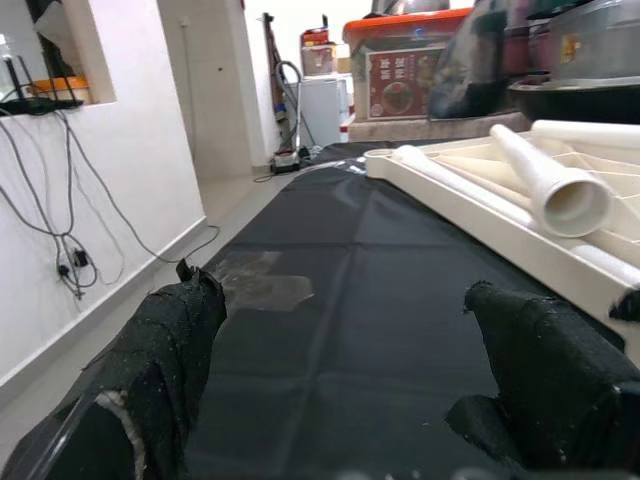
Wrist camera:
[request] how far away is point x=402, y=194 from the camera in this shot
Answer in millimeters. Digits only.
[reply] 567
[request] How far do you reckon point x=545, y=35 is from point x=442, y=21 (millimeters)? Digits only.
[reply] 266
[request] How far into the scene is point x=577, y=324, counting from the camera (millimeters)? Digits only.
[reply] 73
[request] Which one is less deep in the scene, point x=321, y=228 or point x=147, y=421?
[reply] point x=147, y=421
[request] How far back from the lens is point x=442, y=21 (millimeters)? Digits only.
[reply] 1111
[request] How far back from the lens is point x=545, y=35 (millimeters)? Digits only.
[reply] 991
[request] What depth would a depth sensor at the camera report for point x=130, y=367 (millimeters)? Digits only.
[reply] 62
